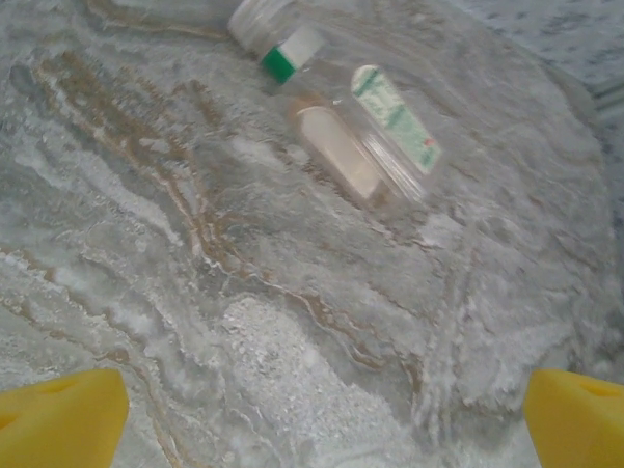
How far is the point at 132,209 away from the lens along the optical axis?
218 mm

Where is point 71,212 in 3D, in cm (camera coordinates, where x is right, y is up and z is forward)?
(-11.9, 1.1, 20.2)

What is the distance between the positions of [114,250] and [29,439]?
157 mm

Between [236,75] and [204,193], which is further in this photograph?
[236,75]

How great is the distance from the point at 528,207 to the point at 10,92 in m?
0.445

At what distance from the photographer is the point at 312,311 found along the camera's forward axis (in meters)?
0.266

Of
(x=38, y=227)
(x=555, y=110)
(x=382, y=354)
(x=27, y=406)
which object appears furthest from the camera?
(x=555, y=110)

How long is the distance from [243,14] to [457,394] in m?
0.314

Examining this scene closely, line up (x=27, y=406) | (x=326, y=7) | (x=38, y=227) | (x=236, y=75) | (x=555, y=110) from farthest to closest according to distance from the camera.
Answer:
(x=555, y=110)
(x=326, y=7)
(x=236, y=75)
(x=38, y=227)
(x=27, y=406)

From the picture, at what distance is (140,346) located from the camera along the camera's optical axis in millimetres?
209

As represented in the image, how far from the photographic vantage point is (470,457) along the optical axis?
32.2 cm

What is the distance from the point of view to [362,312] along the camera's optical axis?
28.8 centimetres

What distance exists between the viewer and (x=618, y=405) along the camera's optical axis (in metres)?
0.069

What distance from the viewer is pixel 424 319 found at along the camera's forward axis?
0.319 meters

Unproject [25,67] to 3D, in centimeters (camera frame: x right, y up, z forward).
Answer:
(-14.1, 8.2, 20.2)

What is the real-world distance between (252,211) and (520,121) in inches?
13.86

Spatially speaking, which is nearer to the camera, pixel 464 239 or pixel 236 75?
pixel 236 75

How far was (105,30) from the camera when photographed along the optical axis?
8.87 inches

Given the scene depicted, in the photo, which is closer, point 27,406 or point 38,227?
point 27,406

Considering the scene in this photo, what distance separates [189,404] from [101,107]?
165mm

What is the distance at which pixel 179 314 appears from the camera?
0.221m

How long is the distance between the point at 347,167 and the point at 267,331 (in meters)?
0.133

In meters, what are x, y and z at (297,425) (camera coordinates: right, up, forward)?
(-0.009, -0.118, 0.247)
